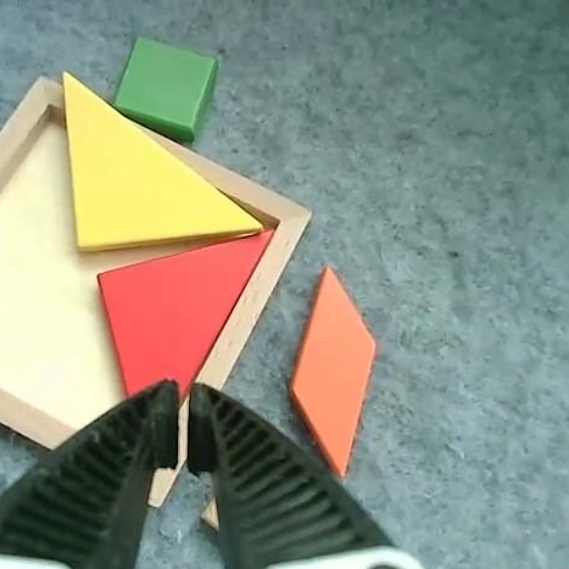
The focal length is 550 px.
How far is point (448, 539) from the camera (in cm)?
18.8
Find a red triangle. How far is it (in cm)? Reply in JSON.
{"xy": [169, 305], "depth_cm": 19.5}
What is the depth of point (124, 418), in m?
0.11
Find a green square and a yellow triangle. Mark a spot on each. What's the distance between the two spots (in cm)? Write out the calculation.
Green square: pixel (165, 91), depth ~ 21.8 cm
Yellow triangle: pixel (137, 195), depth ~ 20.2 cm
Difference across the image ~ 4.5 cm
Depth difference = 21.8 - 20.2 = 1.6 cm
Distance = sqrt(difference across the image**2 + depth difference**2) = sqrt(4.5**2 + 1.6**2) = 4.8 cm
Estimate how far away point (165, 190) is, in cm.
20.4
